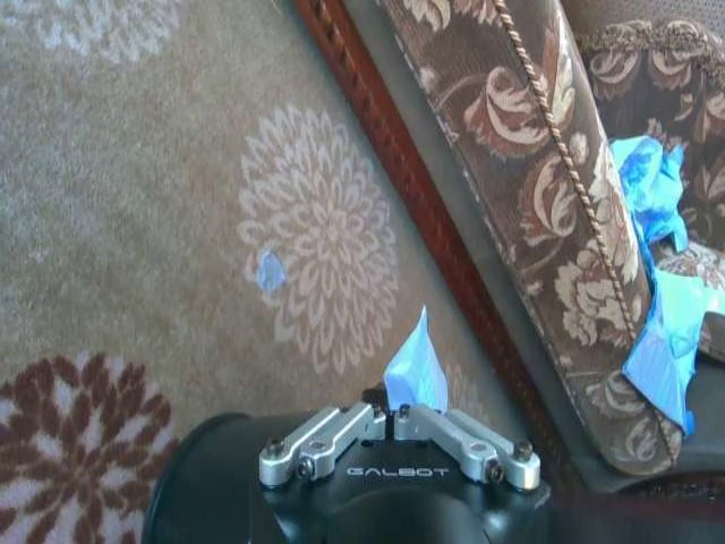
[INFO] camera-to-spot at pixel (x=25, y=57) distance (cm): 46.1
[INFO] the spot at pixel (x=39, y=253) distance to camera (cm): 43.6
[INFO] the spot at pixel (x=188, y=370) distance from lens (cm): 53.9
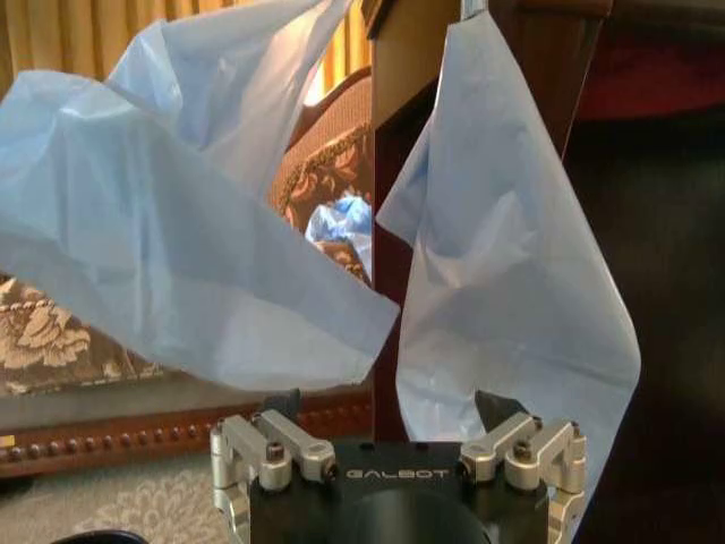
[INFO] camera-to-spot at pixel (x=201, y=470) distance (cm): 101.8
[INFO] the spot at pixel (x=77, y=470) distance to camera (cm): 101.7
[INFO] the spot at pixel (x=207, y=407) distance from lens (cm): 97.2
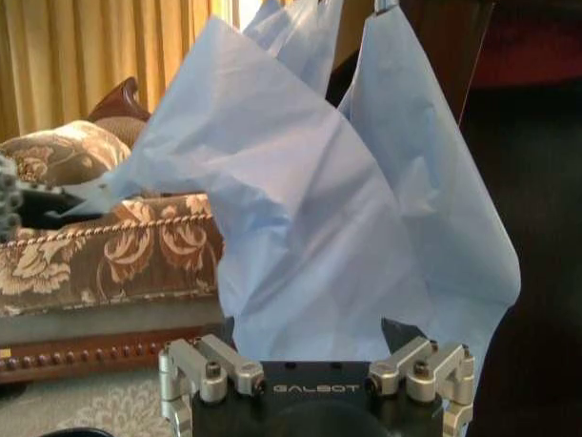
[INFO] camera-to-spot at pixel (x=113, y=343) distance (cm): 95.0
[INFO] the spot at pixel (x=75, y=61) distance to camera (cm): 221.1
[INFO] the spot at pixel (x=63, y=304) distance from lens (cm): 84.5
